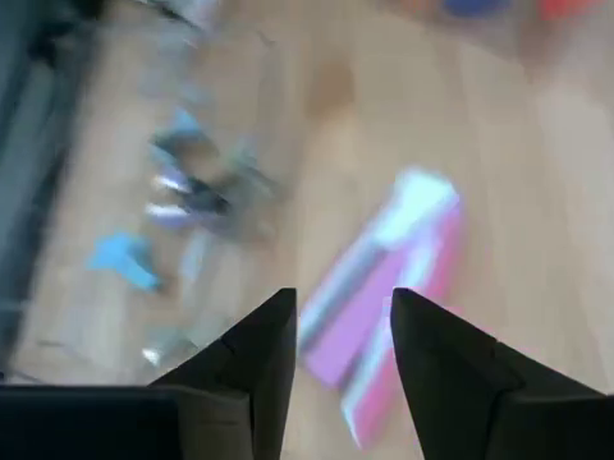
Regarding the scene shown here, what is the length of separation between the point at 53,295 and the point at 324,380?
9.61 inches

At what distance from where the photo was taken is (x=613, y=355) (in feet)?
0.820

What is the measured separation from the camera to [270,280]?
0.315m

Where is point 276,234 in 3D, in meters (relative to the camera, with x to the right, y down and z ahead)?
(-0.024, 0.004, 0.330)

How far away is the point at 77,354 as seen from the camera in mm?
323

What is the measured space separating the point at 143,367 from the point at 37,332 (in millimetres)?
106

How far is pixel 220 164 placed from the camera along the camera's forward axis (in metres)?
0.368

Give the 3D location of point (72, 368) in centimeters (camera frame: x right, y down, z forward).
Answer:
(-18.4, 10.9, 31.9)

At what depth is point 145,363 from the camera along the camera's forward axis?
0.309 meters

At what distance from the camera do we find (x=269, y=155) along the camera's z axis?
1.188 ft

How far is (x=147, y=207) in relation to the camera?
366 millimetres

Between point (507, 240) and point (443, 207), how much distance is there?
58mm

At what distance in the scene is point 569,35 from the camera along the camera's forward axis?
0.345 metres

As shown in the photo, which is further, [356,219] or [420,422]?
[356,219]

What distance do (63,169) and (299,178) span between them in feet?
0.795

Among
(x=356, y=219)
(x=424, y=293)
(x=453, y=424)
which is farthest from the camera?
(x=356, y=219)

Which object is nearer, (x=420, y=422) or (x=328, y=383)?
(x=420, y=422)
